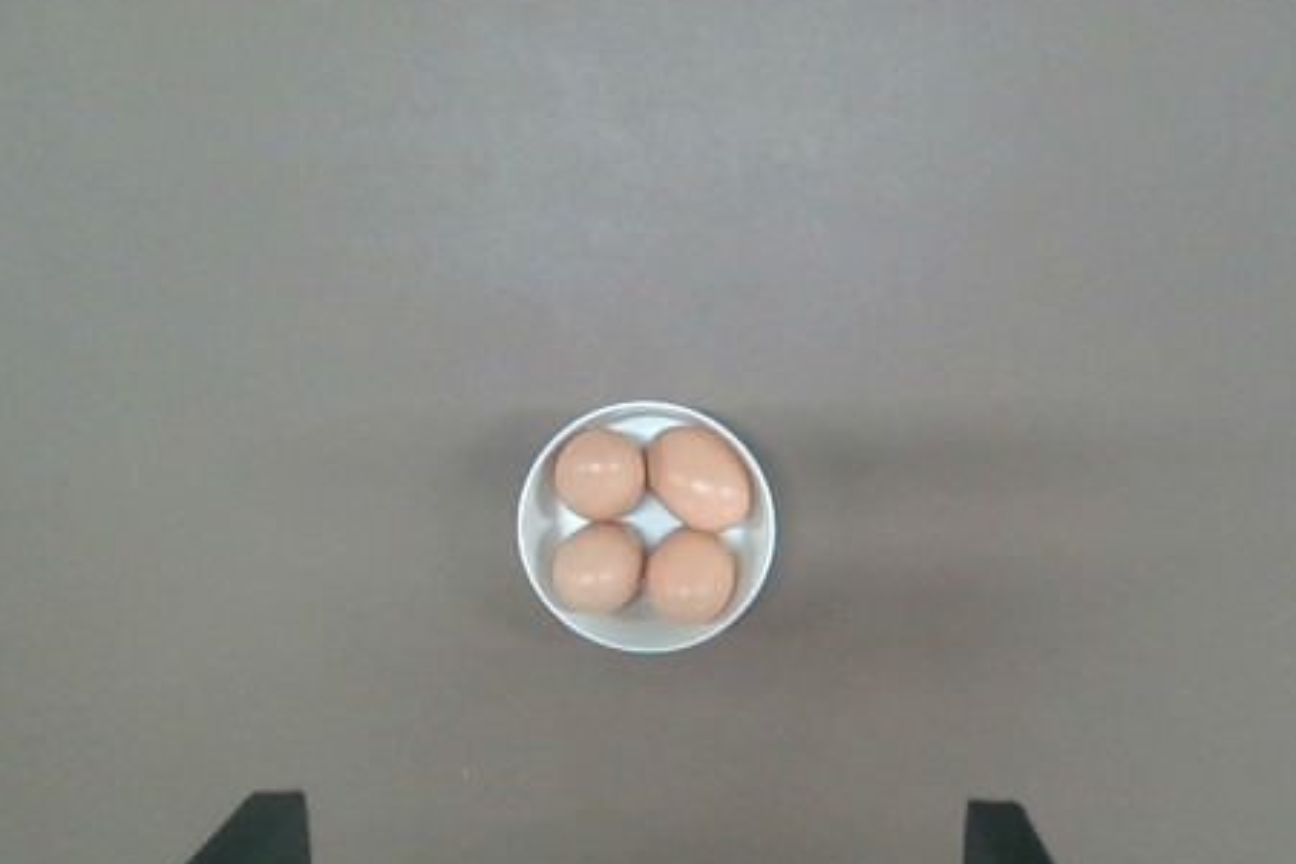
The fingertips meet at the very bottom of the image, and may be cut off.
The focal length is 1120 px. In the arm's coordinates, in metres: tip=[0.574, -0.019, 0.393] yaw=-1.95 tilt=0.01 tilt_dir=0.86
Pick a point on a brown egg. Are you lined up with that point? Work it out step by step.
Brown egg: at (698, 476)
Where the gripper would land: (698, 464)
Offset right in the image ≈ 0.000 m
Offset up in the image ≈ -0.005 m
Image right, in the arm's axes = (cos(yaw), sin(yaw)) = (cos(-1.95), sin(-1.95)) = (-0.370, -0.929)
Image up, in the arm's axes = (-sin(yaw), cos(yaw)) = (0.929, -0.370)
Move = offset right * image right + offset up * image up = 0.000 * (-0.370, -0.929) + (-0.005) * (0.929, -0.370) = (-0.005, 0.002) m
Target = tip + move = (0.574, -0.019) + (-0.005, 0.002) = (0.569, -0.017) m
Distance to move = sqrt((-0.005)^2 + 0.002^2) = 0.005 m
Lined up (within 0.02 m)? 0.005 < 0.02, so yes
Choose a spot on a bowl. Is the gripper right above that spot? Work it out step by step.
Bowl: at (545, 519)
Where the gripper would land: (698, 464)
Offset right in the image ≈ -0.074 m
Offset up in the image ≈ -0.028 m
Image right, in the arm's axes = (cos(yaw), sin(yaw)) = (cos(-1.95), sin(-1.95)) = (-0.370, -0.929)
Image up, in the arm's axes = (-sin(yaw), cos(yaw)) = (0.929, -0.370)
Move = offset right * image right + offset up * image up = -0.074 * (-0.370, -0.929) + (-0.028) * (0.929, -0.370) = (0.001, 0.079) m
Target = tip + move = (0.574, -0.019) + (0.001, 0.079) = (0.575, 0.060) m
Distance to move = sqrt(0.001^2 + 0.079^2) = 0.079 m
Lined up (within 0.02 m)? 0.079 >= 0.02, so no
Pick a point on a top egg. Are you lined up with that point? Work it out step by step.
Top egg: at (603, 462)
Where the gripper would land: (698, 464)
Offset right in the image ≈ -0.043 m
Offset up in the image ≈ 0.002 m
Image right, in the arm's axes = (cos(yaw), sin(yaw)) = (cos(-1.95), sin(-1.95)) = (-0.370, -0.929)
Image up, in the arm's axes = (-sin(yaw), cos(yaw)) = (0.929, -0.370)
Move = offset right * image right + offset up * image up = -0.043 * (-0.370, -0.929) + 0.002 * (0.929, -0.370) = (0.018, 0.039) m
Target = tip + move = (0.574, -0.019) + (0.018, 0.039) = (0.592, 0.020) m
Distance to move = sqrt(0.018^2 + 0.039^2) = 0.043 m
Lined up (within 0.02 m)? 0.043 >= 0.02, so no
